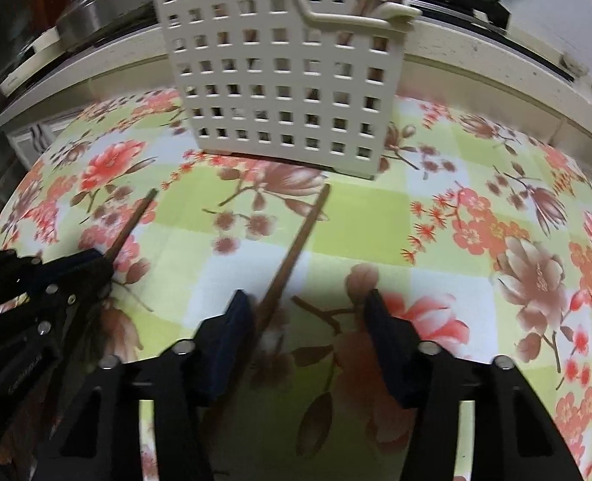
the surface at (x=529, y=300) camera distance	4.6 in.
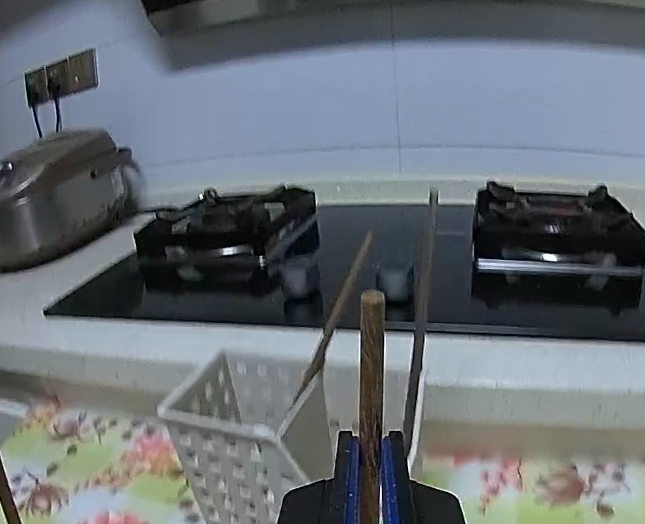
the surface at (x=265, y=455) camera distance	10.4 in.
